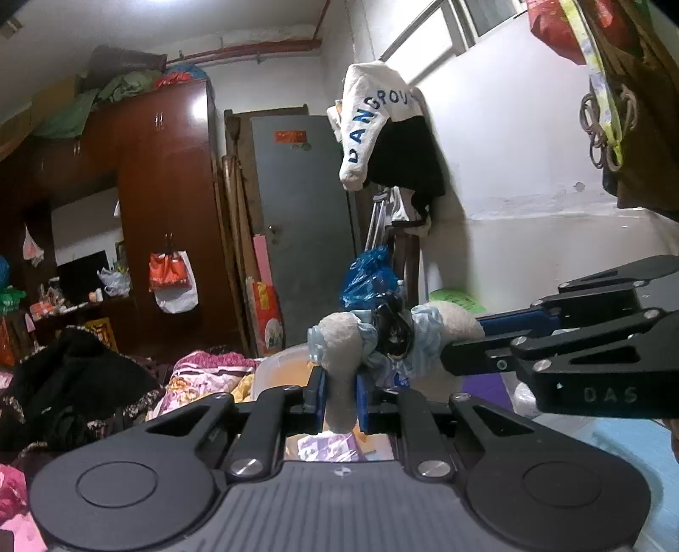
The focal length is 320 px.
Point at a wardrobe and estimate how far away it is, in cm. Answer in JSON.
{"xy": [170, 212], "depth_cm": 197.6}
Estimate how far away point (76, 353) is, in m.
0.884
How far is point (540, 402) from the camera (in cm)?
9.3
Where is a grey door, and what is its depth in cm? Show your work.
Location: (306, 221)
Edges: (264, 234), (351, 217)
Size in pixels = √((351 - 264)² + (234 - 217)²) = 89 px
Real size ≈ 74.6 cm
Depth = focal length × real size / size in pixels = 320 × 74.6 / 89 = 268.2 cm
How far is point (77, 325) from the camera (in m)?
1.918
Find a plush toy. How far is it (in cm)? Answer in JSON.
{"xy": [340, 361], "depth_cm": 14.1}
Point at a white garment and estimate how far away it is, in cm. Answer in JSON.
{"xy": [374, 123], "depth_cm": 104.5}
